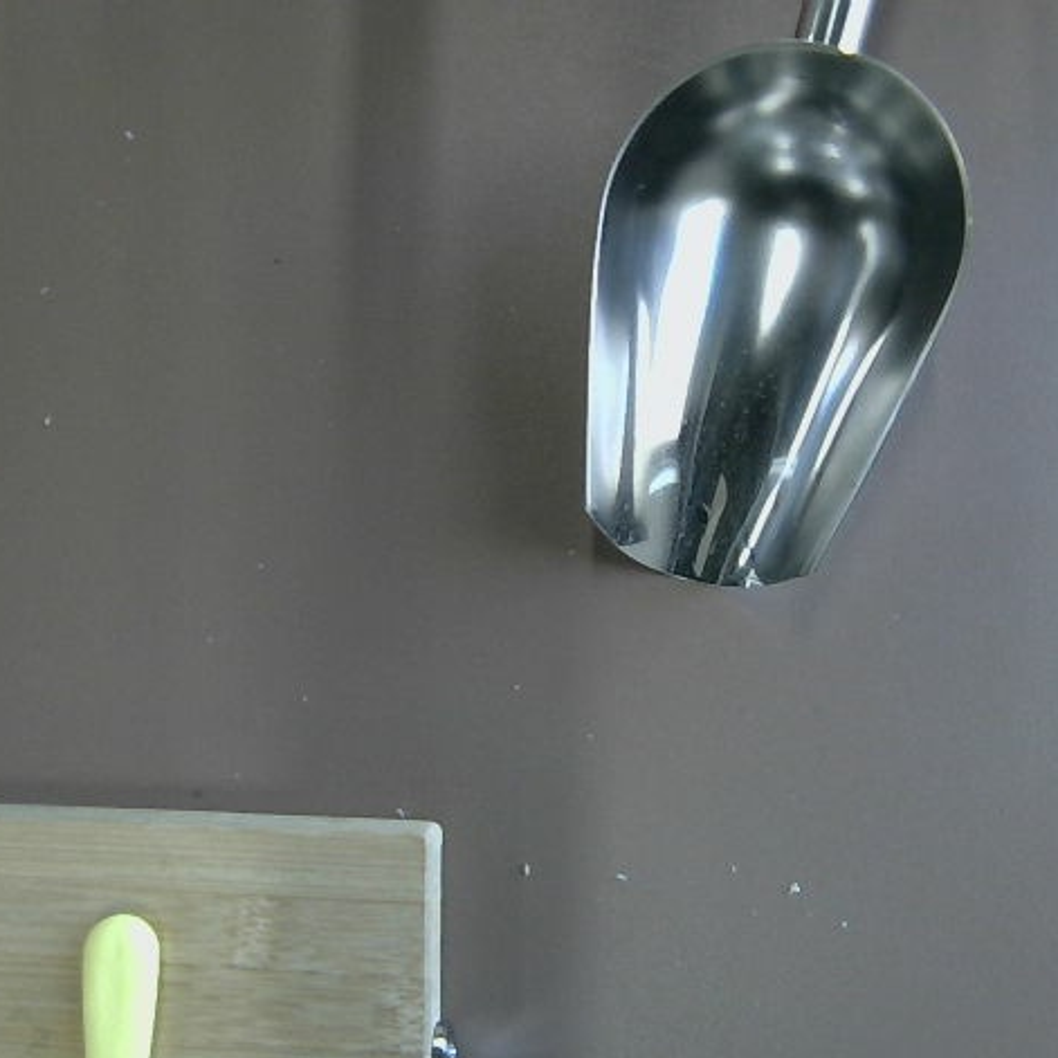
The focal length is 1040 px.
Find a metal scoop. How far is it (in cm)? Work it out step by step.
Location: (787, 212)
Edges: (596, 264), (941, 313)
Span in pixels = √((941 - 596)² + (313 - 264)²) = 348 px
Physical span ≈ 9.3 cm
Distance = focal length × physical span / span in pixels = 1040 × 9.3 / 348 = 27.8 cm
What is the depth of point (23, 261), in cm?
33.7
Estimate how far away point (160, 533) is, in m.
0.33
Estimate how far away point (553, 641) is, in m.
0.32
